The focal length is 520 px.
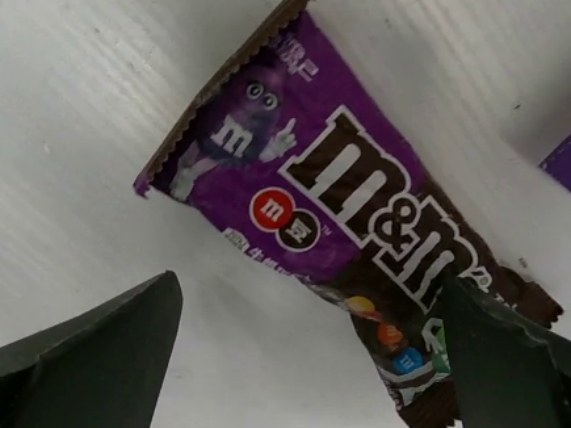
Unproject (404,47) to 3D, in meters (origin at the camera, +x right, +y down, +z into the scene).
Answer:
(0.031, -0.043, 0.133)

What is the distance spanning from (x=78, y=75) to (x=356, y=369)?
126mm

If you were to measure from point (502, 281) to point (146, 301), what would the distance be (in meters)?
0.102

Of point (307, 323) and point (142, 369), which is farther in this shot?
point (307, 323)

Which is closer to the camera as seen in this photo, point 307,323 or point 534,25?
point 534,25

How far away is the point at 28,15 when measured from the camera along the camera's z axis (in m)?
0.135

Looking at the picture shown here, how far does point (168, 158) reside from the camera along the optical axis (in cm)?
12.8

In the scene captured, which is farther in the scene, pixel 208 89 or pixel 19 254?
pixel 19 254

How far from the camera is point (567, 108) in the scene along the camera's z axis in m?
0.137

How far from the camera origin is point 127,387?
112 mm

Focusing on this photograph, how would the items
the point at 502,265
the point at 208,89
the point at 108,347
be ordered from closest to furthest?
1. the point at 108,347
2. the point at 208,89
3. the point at 502,265

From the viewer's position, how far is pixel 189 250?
16.1 cm

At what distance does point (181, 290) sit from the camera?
16.7 centimetres

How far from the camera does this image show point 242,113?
12.3 centimetres

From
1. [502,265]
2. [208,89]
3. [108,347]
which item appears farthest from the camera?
[502,265]

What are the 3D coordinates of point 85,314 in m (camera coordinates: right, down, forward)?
(-0.042, 0.021, 0.112)

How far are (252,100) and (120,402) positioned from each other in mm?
72

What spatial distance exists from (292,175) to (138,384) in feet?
0.197

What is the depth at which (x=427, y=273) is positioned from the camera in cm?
14.0

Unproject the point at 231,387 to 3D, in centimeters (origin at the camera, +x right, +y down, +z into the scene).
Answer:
(-1.9, 6.2, 18.3)

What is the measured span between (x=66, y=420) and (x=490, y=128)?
12.3 centimetres

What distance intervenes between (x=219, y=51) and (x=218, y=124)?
0.94 inches

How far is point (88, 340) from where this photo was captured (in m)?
0.096
